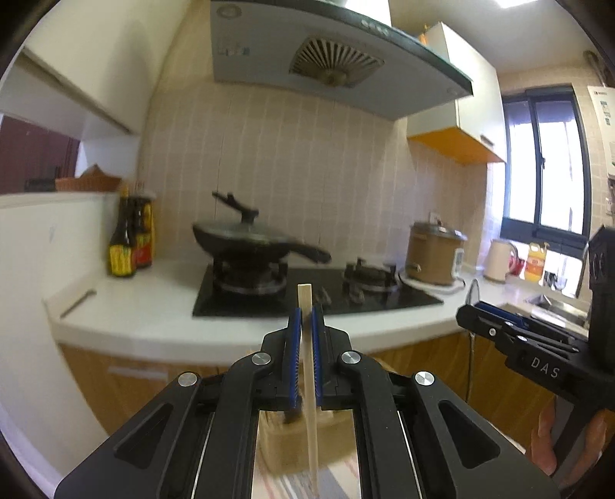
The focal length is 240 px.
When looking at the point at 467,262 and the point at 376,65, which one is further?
the point at 467,262

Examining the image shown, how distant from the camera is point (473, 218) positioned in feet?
3.861

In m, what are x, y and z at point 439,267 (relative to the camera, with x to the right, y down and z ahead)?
(0.539, 0.055, 0.856)

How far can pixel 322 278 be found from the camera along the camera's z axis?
0.812m

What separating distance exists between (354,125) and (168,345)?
1.079 metres

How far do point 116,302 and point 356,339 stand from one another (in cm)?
54.8

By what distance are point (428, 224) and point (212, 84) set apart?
42.40 inches

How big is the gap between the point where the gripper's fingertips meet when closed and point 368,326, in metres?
0.410

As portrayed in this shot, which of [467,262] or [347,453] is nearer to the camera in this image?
[347,453]

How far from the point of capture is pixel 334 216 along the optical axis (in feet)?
3.371

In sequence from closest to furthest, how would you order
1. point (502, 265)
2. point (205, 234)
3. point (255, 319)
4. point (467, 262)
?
point (255, 319)
point (205, 234)
point (502, 265)
point (467, 262)

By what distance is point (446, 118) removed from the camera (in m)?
0.779

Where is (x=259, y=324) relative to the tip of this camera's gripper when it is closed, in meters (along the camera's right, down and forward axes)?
(-0.096, 0.107, 0.323)

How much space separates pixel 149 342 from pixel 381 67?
101.7 cm

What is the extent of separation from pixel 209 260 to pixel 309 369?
2.808 ft

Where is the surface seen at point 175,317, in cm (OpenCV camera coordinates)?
(-27.0, 13.0, 41.9)

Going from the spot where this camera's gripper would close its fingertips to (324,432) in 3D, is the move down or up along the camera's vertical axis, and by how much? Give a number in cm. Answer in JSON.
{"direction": "down", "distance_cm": 16.1}

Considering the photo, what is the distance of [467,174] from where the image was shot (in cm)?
119.1

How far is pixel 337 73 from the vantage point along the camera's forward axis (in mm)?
652

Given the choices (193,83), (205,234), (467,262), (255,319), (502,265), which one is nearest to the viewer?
(255,319)

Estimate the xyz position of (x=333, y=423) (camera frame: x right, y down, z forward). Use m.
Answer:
(0.028, 0.180, 0.203)

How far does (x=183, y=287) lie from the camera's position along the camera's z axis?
0.572 metres

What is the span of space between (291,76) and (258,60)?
185 mm

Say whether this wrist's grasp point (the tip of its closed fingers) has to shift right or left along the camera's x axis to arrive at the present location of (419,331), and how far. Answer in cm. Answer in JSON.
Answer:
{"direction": "right", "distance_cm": 27.9}

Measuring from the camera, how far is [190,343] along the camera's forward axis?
0.352 metres

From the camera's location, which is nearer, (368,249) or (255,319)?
(255,319)

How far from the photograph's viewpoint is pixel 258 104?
0.817 m
